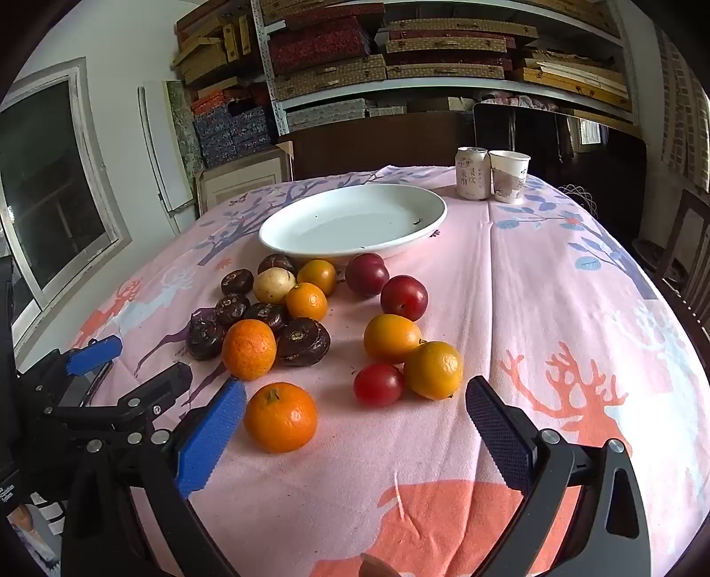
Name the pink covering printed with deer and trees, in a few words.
A tablecloth
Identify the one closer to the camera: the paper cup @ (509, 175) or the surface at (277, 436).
The surface at (277, 436)
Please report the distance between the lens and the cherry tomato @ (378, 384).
~15.7 cm
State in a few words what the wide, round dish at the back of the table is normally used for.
Serving or holding food
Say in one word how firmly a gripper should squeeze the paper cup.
Gently
